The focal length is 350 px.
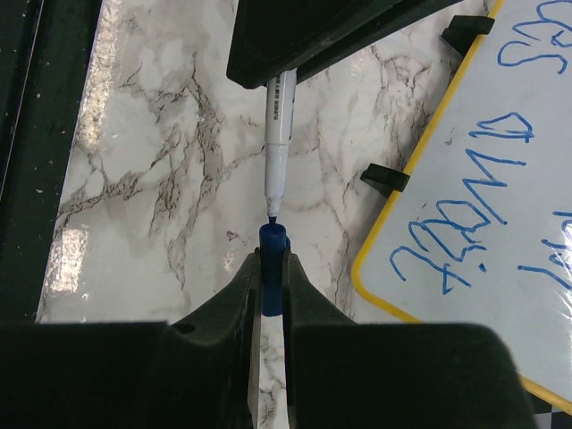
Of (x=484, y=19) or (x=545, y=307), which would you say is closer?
(x=545, y=307)

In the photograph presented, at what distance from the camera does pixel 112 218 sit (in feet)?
0.728

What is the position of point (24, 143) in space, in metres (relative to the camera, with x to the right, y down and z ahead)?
(-0.159, -0.044, 0.209)

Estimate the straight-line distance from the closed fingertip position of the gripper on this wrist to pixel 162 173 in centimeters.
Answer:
12.2

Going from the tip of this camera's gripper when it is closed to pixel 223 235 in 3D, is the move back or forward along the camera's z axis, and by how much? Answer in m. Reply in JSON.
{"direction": "forward", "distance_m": 0.095}

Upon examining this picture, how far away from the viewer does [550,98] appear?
24.3 cm

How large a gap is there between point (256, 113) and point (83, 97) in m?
0.110

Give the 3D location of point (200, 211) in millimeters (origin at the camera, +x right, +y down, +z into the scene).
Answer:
(-60, -3, 239)

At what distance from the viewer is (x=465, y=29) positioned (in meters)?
0.273

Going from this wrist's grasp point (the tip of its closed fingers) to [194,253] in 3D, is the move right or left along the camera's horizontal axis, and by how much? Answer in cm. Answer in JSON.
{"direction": "left", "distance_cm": 5.8}

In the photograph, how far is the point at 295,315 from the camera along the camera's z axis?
0.274 feet

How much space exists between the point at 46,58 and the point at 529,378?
0.340 meters

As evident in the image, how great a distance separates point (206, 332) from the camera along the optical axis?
0.234ft

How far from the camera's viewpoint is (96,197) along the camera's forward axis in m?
0.219

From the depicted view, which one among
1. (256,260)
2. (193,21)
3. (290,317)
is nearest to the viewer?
(290,317)

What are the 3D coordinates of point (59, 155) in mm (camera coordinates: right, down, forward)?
(-141, -37, 214)

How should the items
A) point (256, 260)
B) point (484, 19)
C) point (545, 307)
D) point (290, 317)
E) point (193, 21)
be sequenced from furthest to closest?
point (484, 19), point (193, 21), point (545, 307), point (256, 260), point (290, 317)

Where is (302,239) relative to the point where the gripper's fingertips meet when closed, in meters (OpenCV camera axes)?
(0.017, -0.003, 0.113)

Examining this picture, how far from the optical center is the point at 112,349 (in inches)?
1.28

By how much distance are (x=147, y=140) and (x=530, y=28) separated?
29.6 cm

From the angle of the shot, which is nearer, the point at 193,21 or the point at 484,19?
the point at 193,21

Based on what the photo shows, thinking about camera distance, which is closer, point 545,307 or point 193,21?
point 545,307

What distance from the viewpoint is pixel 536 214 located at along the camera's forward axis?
221mm

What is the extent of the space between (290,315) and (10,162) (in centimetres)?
21.6

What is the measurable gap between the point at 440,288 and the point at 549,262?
0.065 metres

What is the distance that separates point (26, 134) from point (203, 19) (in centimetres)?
13.5

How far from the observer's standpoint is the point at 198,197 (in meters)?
0.239
